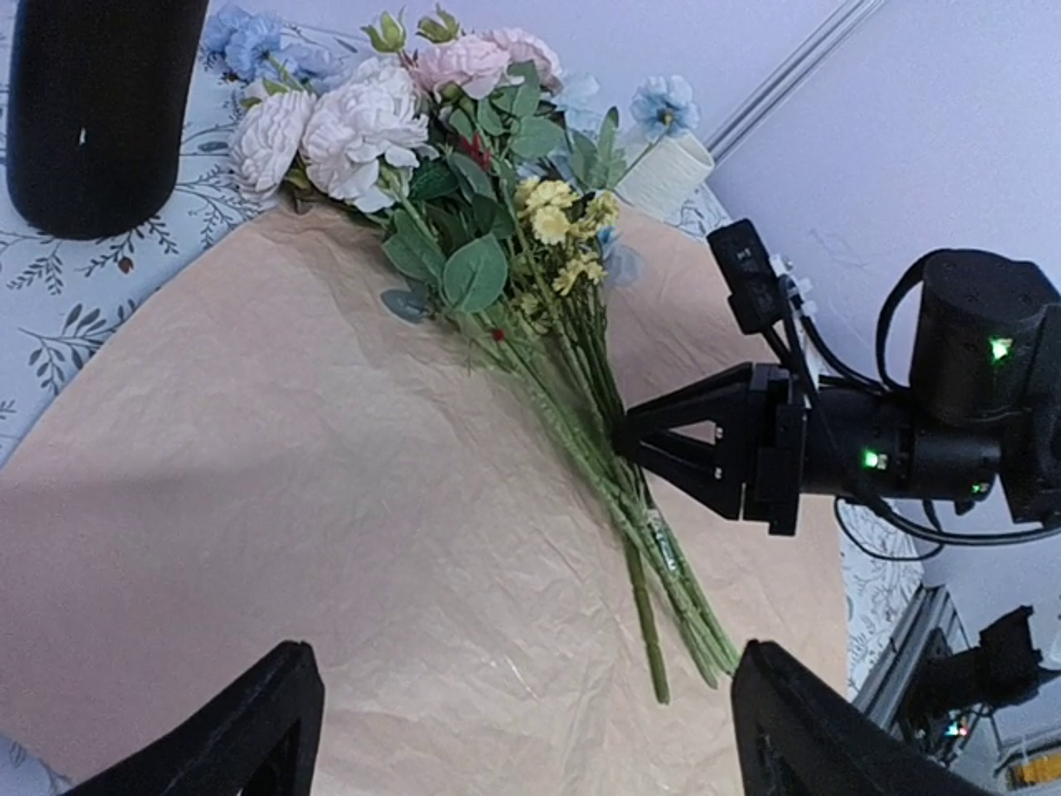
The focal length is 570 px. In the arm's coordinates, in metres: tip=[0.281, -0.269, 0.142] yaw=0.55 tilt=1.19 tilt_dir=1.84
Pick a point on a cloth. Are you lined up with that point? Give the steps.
Cloth: pixel (282, 460)
Where the gripper would land if lowered vertically: (330, 709)
Offset right in the picture: about -0.036 m
Offset up in the picture: about 0.098 m
Picture right, in the arm's axes = (cos(yaw), sin(yaw)) = (cos(0.55), sin(0.55)) = (0.853, 0.523)
Picture up, in the arm's axes = (-sin(yaw), cos(yaw)) = (-0.523, 0.853)
Move = offset right * picture right + offset up * picture up = -0.036 * (0.853, 0.523) + 0.098 * (-0.523, 0.853) = (-0.082, 0.065) m
Goal = tip + move = (0.281, -0.269) + (-0.082, 0.065) = (0.199, -0.204) m
Distance to move = sqrt((-0.082)^2 + 0.065^2) = 0.105 m
Lined up (within 0.02 m)? 0.105 >= 0.02, so no
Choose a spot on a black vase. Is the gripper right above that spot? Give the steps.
Black vase: pixel (101, 67)
Where the gripper would land if lowered vertically: (330, 709)
Offset right in the picture: about -0.170 m
Offset up in the picture: about 0.172 m
Picture right, in the arm's axes = (cos(yaw), sin(yaw)) = (cos(0.55), sin(0.55)) = (0.853, 0.523)
Picture up, in the arm's axes = (-sin(yaw), cos(yaw)) = (-0.523, 0.853)
Move = offset right * picture right + offset up * picture up = -0.170 * (0.853, 0.523) + 0.172 * (-0.523, 0.853) = (-0.235, 0.058) m
Goal = tip + move = (0.281, -0.269) + (-0.235, 0.058) = (0.046, -0.211) m
Distance to move = sqrt((-0.235)^2 + 0.058^2) = 0.242 m
Lined up (within 0.02 m)? 0.242 >= 0.02, so no
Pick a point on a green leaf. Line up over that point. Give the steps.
Green leaf: pixel (476, 269)
Where the gripper would land if lowered vertically: (330, 709)
Offset right in the picture: about 0.022 m
Offset up in the picture: about 0.200 m
Picture right, in the arm's axes = (cos(yaw), sin(yaw)) = (cos(0.55), sin(0.55)) = (0.853, 0.523)
Picture up, in the arm's axes = (-sin(yaw), cos(yaw)) = (-0.523, 0.853)
Move = offset right * picture right + offset up * picture up = 0.022 * (0.853, 0.523) + 0.200 * (-0.523, 0.853) = (-0.086, 0.182) m
Goal = tip + move = (0.281, -0.269) + (-0.086, 0.182) = (0.195, -0.087) m
Distance to move = sqrt((-0.086)^2 + 0.182^2) = 0.201 m
Already lined up (within 0.02 m)? 0.201 >= 0.02, so no
